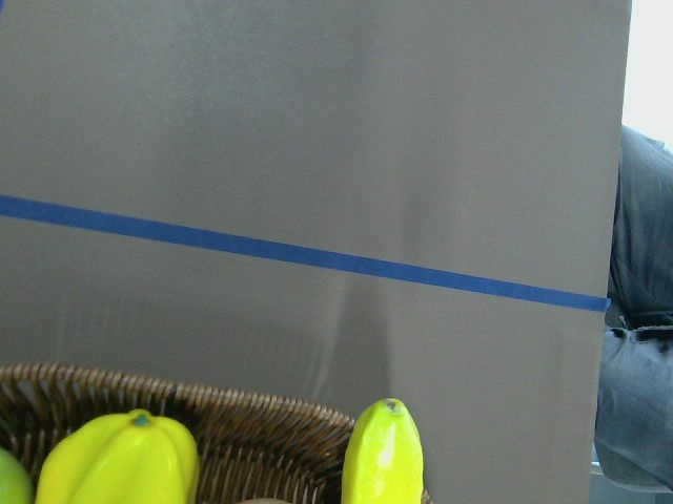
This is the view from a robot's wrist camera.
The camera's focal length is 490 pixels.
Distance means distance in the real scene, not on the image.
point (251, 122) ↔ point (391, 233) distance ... 107 mm
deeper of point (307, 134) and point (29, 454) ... point (307, 134)
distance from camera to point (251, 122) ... 281 mm
